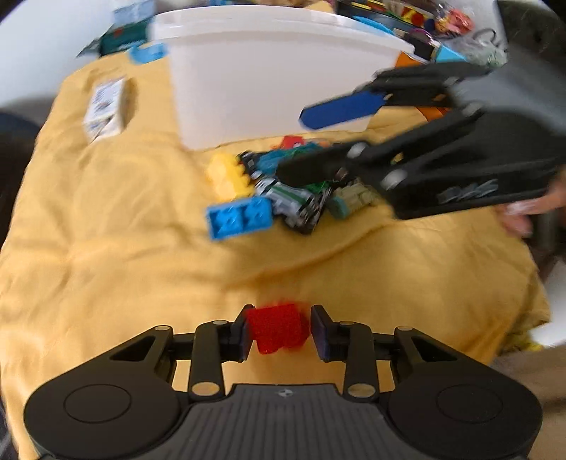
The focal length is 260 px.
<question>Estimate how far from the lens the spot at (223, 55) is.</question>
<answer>approx. 6.7 inches</answer>
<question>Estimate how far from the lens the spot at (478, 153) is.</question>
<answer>approx. 2.8 inches</answer>
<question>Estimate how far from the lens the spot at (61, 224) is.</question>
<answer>approx. 7.1 inches</answer>
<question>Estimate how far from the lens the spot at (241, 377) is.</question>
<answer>approx. 6.1 inches</answer>
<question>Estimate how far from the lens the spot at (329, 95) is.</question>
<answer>approx. 9.8 inches</answer>
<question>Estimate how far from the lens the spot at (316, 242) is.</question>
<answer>approx. 8.8 inches</answer>
